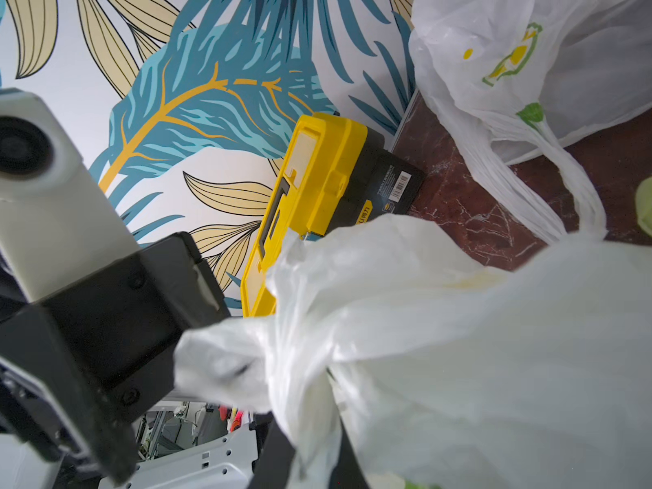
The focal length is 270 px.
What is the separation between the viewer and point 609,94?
0.830 feet

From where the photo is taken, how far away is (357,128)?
349 millimetres

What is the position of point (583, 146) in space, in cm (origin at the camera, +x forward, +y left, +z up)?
(26.9, -23.5, 8.4)

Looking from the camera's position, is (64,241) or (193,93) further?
(193,93)

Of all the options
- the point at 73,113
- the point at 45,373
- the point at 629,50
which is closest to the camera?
the point at 45,373

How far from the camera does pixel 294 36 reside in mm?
461

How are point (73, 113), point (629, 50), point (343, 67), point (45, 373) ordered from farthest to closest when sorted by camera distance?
1. point (343, 67)
2. point (73, 113)
3. point (629, 50)
4. point (45, 373)

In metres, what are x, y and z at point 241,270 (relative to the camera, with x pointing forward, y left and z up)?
(0.601, 0.191, -0.053)

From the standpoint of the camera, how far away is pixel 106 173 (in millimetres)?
436

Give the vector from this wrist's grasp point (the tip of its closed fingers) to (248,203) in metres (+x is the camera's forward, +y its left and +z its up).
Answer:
(0.451, 0.152, 0.127)

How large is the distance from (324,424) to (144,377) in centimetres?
10.4

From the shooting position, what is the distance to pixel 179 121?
1.464ft

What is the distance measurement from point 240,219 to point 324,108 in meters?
0.26

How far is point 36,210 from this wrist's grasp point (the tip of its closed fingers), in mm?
126

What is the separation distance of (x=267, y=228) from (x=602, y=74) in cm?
42.9

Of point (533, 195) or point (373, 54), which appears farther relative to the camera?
point (373, 54)

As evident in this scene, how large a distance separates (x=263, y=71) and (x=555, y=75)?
39.8cm

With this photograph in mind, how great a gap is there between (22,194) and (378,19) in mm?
580

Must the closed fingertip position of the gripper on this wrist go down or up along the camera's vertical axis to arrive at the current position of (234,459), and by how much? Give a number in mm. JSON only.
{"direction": "down", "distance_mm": 201}

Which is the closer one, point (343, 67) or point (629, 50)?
point (629, 50)

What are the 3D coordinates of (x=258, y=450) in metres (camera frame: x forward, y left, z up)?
(0.065, 0.016, -0.046)

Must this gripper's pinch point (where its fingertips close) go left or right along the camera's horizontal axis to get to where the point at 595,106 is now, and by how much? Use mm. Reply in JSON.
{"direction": "right", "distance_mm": 243}

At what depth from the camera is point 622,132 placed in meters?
0.25

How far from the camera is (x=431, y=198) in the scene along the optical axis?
415mm

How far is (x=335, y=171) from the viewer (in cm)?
36.3

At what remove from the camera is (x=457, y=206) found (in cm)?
37.3
